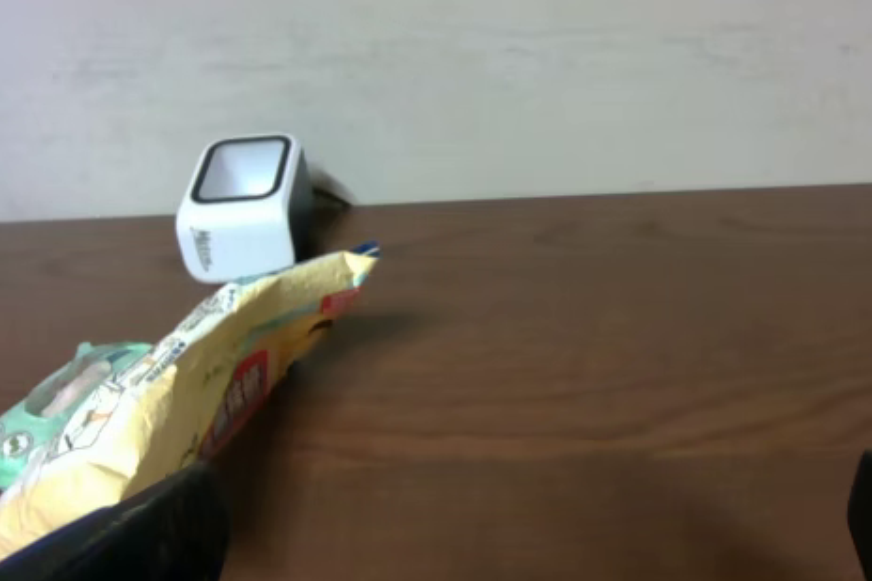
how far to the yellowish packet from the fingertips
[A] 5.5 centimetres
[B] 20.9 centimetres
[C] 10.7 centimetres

B

